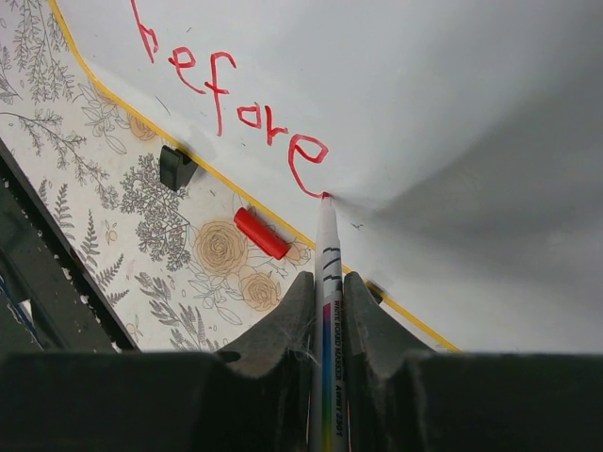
(1) depth of the board @ <495, 114>
Measure in mm. Tell me briefly.
Solution: The board @ <495, 114> lies at roughly 117mm from the camera.
(2) Check which of the surface at <180, 61> and the white marker @ <328, 282> is farther from the camera. Answer in a sentence.
Solution: Of the surface at <180, 61> and the white marker @ <328, 282>, the one with the larger depth is the surface at <180, 61>.
(3) How far off is the surface at <477, 200> from whoever took this picture? Measure in mm. Answer in a sentence.
Solution: In camera coordinates, the surface at <477, 200> has a depth of 144mm.
(4) From where this photo was taken, how far away is the surface at <222, 142>? Measure in mm. Tell me briefly.
Solution: From the lens, the surface at <222, 142> is about 223mm away.
(5) Say how far the white marker @ <328, 282> is from the board @ <495, 114>. Measure in mm. Answer in a sentence.
Solution: The Euclidean distance from the white marker @ <328, 282> to the board @ <495, 114> measures 73mm.
(6) Distance between the surface at <222, 142> and the surface at <477, 200> please
Measure in mm. Answer in a sentence.
Solution: The direct distance between the surface at <222, 142> and the surface at <477, 200> works out to 137mm.
(7) The surface at <334, 369> — depth? Measure in mm. Tell me briefly.
Solution: The camera depth at the surface at <334, 369> is 101mm.
